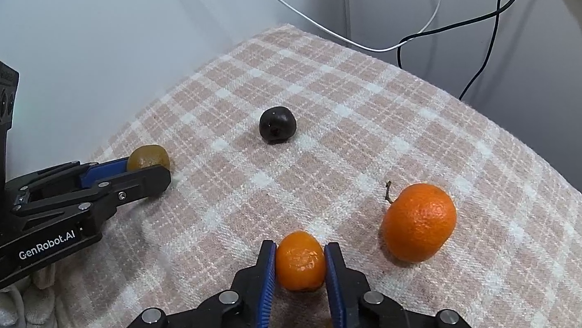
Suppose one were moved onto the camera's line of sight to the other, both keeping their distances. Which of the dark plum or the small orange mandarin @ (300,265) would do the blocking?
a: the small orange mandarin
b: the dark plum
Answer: a: the small orange mandarin
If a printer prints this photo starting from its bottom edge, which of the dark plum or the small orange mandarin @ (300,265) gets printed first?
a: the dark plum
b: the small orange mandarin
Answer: b: the small orange mandarin
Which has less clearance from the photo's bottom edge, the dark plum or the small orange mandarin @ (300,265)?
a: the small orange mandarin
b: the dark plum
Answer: a: the small orange mandarin
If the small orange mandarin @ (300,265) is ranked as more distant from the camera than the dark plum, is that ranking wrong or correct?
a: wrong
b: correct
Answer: a: wrong
